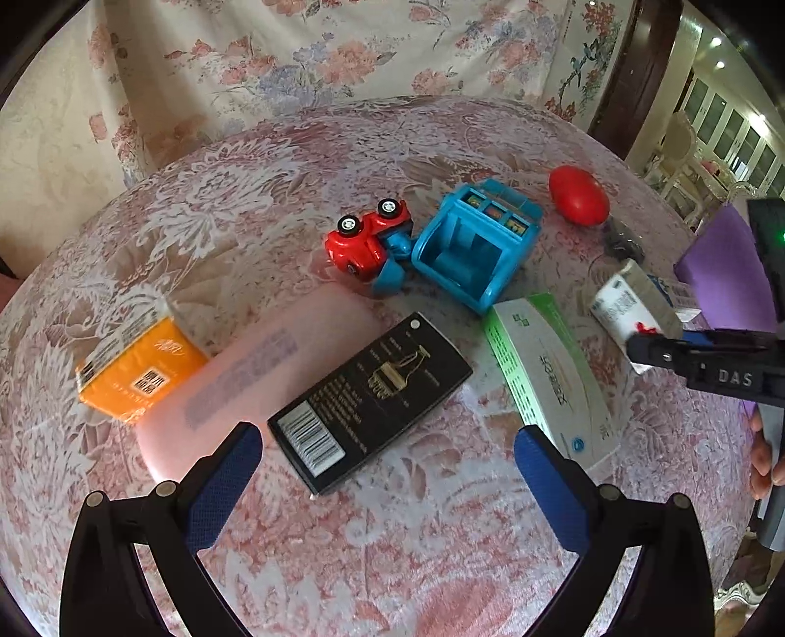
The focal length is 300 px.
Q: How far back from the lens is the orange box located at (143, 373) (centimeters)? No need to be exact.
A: roughly 12cm
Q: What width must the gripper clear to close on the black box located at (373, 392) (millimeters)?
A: roughly 37mm
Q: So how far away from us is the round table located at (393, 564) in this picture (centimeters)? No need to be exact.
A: roughly 11cm
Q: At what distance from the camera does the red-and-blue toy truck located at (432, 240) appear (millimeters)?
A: roughly 163mm
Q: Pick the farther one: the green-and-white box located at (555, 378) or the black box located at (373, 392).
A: the green-and-white box
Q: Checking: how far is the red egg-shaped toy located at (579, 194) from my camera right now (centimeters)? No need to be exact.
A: roughly 20cm
